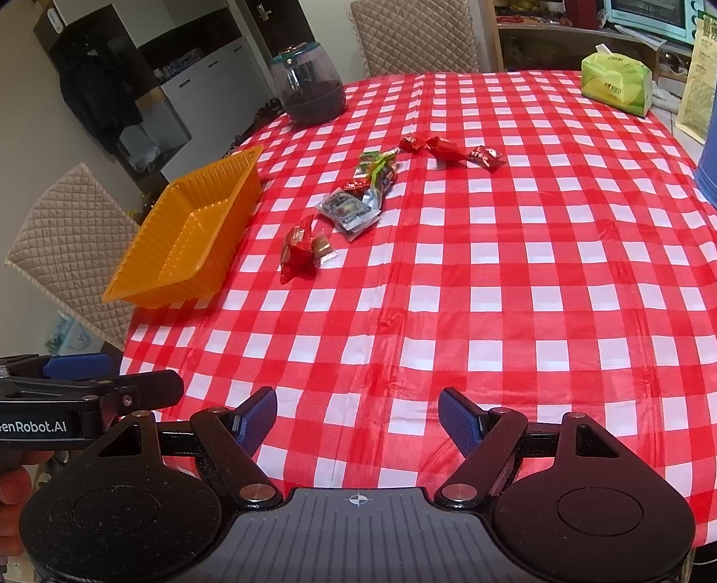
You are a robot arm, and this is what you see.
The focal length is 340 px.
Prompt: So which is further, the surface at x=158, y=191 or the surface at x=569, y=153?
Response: the surface at x=158, y=191

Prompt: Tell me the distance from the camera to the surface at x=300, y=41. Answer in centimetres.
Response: 257.5 centimeters

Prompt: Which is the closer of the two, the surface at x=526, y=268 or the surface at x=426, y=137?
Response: the surface at x=526, y=268

